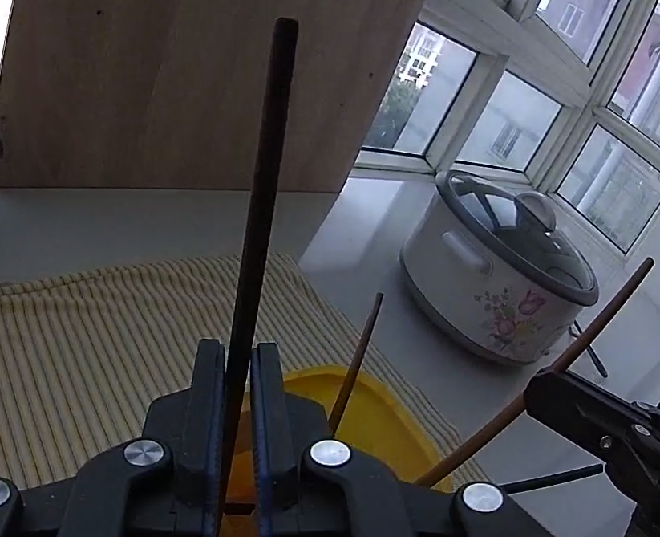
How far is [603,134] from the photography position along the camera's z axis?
163.2cm

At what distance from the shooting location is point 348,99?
70.8 cm

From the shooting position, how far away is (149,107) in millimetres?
508

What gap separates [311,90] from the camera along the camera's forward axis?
2.138 feet

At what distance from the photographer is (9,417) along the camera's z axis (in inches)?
10.73

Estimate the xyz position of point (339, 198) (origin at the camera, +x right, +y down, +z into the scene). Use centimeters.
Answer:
(1.7, -11.5, 81.8)

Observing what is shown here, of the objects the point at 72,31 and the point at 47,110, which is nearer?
the point at 72,31

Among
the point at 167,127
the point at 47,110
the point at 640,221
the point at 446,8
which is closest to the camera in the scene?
the point at 47,110

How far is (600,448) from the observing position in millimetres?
149

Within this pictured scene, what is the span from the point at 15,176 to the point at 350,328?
1.331 ft

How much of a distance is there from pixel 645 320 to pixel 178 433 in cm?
149.1

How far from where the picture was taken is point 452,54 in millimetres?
997

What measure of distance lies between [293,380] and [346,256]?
43.6cm

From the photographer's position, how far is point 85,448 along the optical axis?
11.38 inches

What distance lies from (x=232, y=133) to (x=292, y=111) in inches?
3.72

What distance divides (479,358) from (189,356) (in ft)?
1.300

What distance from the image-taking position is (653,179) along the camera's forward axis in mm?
1508

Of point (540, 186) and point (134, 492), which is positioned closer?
point (134, 492)

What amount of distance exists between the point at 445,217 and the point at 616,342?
0.659 m

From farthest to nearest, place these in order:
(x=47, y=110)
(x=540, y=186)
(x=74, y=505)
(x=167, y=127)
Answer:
(x=540, y=186)
(x=167, y=127)
(x=47, y=110)
(x=74, y=505)

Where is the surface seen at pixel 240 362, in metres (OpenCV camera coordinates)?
(-0.020, 0.022, 0.114)

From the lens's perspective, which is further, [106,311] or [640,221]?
[640,221]

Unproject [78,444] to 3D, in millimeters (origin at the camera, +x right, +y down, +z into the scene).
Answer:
(-164, 123, 289)
